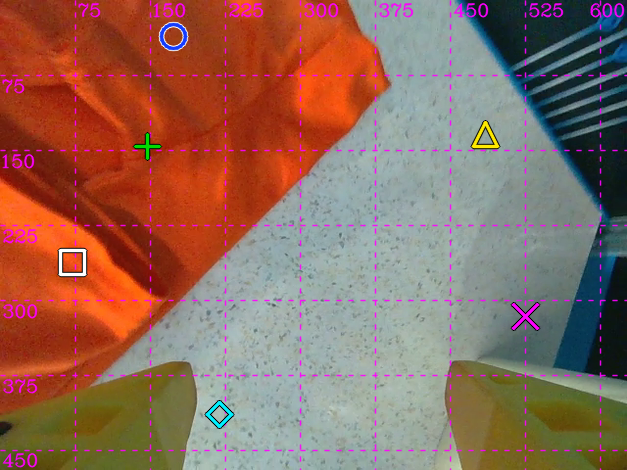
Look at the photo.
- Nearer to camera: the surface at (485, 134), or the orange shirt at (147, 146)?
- the orange shirt at (147, 146)
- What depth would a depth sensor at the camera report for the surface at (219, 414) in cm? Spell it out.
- twenty-three centimetres
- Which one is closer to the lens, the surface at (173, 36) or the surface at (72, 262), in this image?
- the surface at (72, 262)
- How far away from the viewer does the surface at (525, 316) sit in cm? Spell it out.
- thirty-nine centimetres
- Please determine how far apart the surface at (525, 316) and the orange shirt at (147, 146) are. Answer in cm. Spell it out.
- thirty-eight centimetres
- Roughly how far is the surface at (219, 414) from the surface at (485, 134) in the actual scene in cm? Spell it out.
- thirty-five centimetres
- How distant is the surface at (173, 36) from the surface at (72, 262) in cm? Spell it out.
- fourteen centimetres
